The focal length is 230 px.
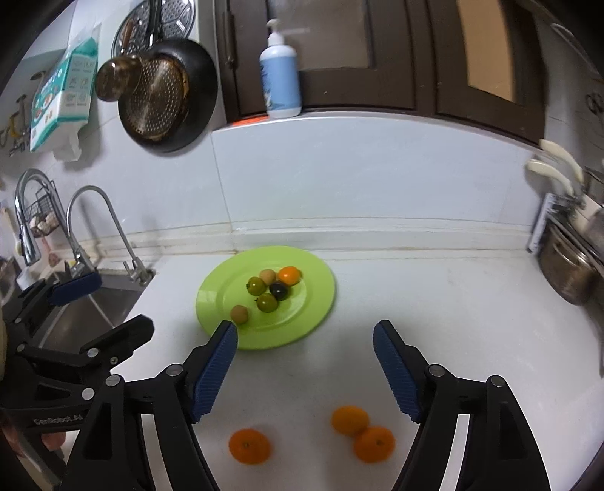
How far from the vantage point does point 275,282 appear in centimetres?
34.5

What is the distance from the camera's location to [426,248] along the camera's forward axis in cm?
42.4

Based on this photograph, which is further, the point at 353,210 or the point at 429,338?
the point at 353,210

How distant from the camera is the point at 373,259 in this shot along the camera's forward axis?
41.5cm

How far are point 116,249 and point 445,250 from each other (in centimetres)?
83.0

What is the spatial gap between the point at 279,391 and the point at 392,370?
0.650ft

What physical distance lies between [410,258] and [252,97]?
425 mm

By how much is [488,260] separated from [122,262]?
35.26 inches

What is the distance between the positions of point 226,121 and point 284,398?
0.468 m

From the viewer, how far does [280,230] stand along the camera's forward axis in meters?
0.440

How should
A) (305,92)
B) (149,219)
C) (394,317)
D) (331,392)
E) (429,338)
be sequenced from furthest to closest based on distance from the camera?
(149,219) > (305,92) > (394,317) > (429,338) > (331,392)

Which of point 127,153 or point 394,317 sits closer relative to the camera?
point 394,317

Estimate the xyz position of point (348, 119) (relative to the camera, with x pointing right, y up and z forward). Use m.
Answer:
(0.067, 0.219, 0.312)

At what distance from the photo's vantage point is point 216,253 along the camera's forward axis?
476 mm

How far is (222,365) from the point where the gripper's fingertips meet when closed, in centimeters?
5.5

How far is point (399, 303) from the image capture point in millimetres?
328

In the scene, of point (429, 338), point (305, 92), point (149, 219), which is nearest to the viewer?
point (429, 338)

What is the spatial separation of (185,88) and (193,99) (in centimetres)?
2.5

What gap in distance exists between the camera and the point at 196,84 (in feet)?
0.830

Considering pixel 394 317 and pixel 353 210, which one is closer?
pixel 394 317

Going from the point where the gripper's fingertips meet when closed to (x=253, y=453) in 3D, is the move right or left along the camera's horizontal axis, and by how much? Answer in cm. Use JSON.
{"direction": "left", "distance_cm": 4.9}

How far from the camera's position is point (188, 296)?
14.77 inches

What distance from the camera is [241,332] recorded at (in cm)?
30.0

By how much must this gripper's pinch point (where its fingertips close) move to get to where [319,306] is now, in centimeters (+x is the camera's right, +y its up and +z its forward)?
(1.8, -2.9, 18.9)

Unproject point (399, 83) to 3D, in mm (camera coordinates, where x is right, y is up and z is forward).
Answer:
(172, 320, 308)

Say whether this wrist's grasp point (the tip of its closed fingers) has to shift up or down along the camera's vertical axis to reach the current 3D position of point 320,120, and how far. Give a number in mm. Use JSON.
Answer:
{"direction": "up", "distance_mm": 254}

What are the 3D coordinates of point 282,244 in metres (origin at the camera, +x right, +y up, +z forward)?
(-0.044, 0.029, 0.453)
